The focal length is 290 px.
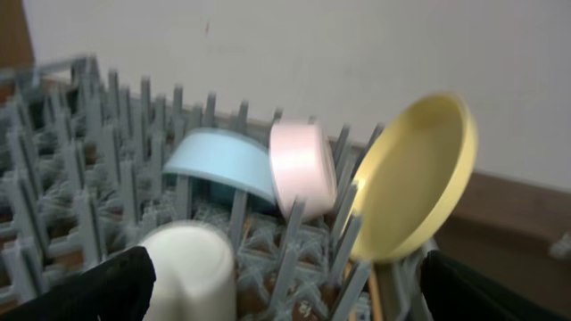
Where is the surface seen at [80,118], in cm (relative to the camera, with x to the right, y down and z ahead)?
(-32.8, -6.8, 45.5)

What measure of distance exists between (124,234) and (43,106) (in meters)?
0.278

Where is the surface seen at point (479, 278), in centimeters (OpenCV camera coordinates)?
(4.8, 3.0, 7.2)

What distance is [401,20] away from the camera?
509 millimetres

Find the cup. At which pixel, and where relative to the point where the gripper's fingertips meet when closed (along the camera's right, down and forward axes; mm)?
(193, 267), offset (-50, 24, 62)

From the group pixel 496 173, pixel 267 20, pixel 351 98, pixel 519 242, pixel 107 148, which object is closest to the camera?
pixel 107 148

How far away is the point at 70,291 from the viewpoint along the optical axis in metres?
0.064

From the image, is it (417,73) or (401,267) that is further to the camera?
(417,73)

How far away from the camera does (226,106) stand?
60.4 cm

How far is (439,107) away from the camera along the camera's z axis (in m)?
0.289

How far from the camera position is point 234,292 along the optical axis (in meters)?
0.181

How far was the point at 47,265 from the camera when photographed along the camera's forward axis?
0.253 m

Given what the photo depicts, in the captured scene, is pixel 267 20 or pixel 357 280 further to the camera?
pixel 267 20

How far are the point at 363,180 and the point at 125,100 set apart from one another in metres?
0.361

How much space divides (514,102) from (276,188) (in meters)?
0.558

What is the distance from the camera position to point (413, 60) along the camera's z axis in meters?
0.539

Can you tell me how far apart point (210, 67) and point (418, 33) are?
394 millimetres

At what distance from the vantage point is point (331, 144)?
59.8 cm
